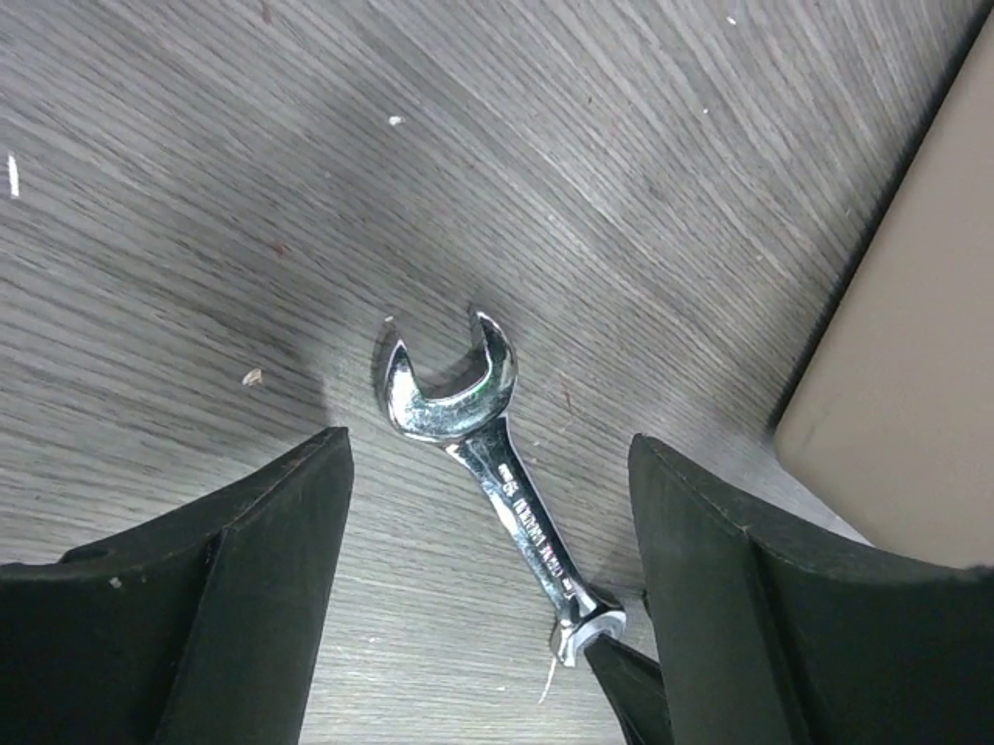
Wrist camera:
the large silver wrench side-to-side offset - Left by 0.7 cm.
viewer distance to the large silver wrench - 17.0 cm.
